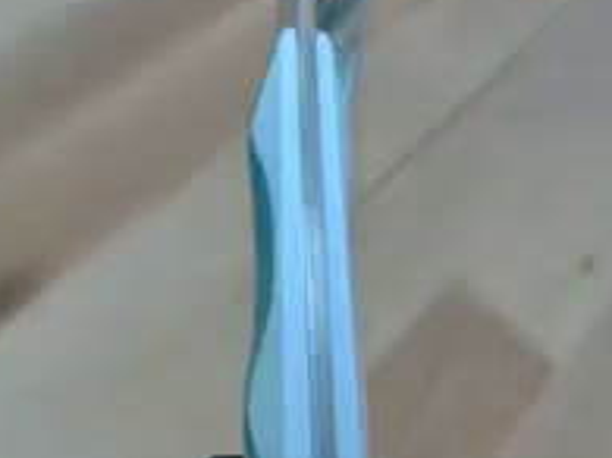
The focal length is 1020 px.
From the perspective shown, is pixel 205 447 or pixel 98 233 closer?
pixel 205 447

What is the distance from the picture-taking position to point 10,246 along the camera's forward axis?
311 millimetres

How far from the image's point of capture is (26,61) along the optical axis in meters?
0.360

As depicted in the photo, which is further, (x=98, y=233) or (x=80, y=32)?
(x=80, y=32)

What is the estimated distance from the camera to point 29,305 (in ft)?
0.986

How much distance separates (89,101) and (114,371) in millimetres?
109

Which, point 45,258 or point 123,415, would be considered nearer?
point 123,415

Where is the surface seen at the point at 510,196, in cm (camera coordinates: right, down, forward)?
(7.6, -1.2, 40.3)

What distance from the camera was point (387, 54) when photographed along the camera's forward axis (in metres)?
0.430

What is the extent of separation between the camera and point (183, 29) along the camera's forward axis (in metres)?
0.399

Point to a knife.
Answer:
[299,349]

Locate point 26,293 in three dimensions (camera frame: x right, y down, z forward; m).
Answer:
(-0.086, 0.020, 0.303)

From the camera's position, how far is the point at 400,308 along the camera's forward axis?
350 millimetres

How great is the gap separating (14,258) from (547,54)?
0.862ft

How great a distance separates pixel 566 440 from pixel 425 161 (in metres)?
0.119

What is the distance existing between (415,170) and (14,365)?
0.575 feet

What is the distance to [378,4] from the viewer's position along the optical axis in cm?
44.9

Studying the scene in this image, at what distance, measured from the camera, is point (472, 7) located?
0.469 meters
